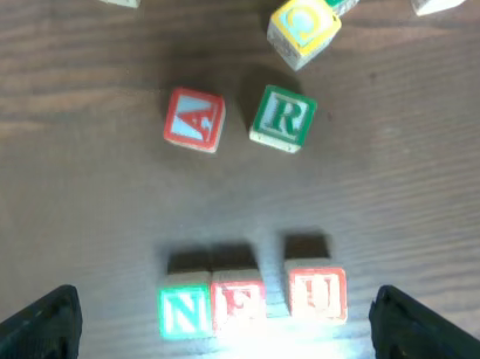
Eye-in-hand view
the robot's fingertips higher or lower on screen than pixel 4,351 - higher
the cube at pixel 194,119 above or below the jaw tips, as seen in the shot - above
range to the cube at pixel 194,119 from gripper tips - 136 millimetres
